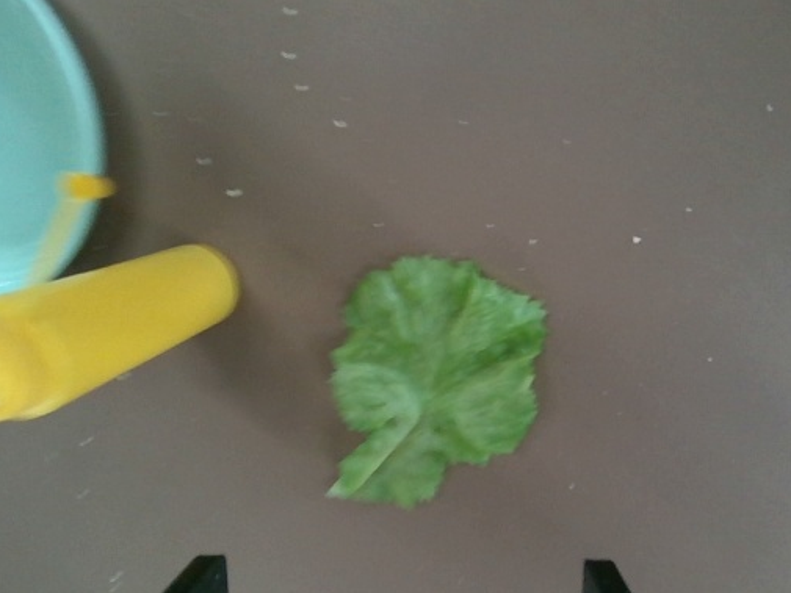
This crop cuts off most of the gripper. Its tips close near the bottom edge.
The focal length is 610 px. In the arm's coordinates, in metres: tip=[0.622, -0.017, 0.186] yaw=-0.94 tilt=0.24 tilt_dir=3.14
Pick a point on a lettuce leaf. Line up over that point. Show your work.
Lettuce leaf: at (434, 365)
Spot straight below the gripper: (472, 364)
Offset right in the image ≈ -0.021 m
Offset up in the image ≈ -0.001 m
Image right, in the arm's axes = (cos(yaw), sin(yaw)) = (cos(-0.94), sin(-0.94)) = (0.590, -0.808)
Image up, in the arm's axes = (-sin(yaw), cos(yaw)) = (0.808, 0.590)
Move = offset right × image right + offset up × image up = -0.021 × (0.590, -0.808) + (-0.001) × (0.808, 0.590) = (-0.013, 0.016) m
Goal = tip + move = (0.622, -0.017) + (-0.013, 0.016) = (0.609, -0.001) m
Distance to move = √((-0.013)² + 0.016²) = 0.021 m
Lined up before the move (within 0.02 m)? 0.021 ≥ 0.02, so no
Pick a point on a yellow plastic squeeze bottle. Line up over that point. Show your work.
Yellow plastic squeeze bottle: at (30, 349)
Spot straight below the gripper: (472, 364)
Offset right in the image ≈ -0.144 m
Offset up in the image ≈ 0.044 m
Image right, in the arm's axes = (cos(yaw), sin(yaw)) = (cos(-0.94), sin(-0.94)) = (0.590, -0.808)
Image up, in the arm's axes = (-sin(yaw), cos(yaw)) = (0.808, 0.590)
Move = offset right × image right + offset up × image up = -0.144 × (0.590, -0.808) + 0.044 × (0.808, 0.590) = (-0.049, 0.142) m
Goal = tip + move = (0.622, -0.017) + (-0.049, 0.142) = (0.573, 0.125) m
Distance to move = √((-0.049)² + 0.142²) = 0.150 m
Lined up before the move (within 0.02 m)? 0.150 ≥ 0.02, so no
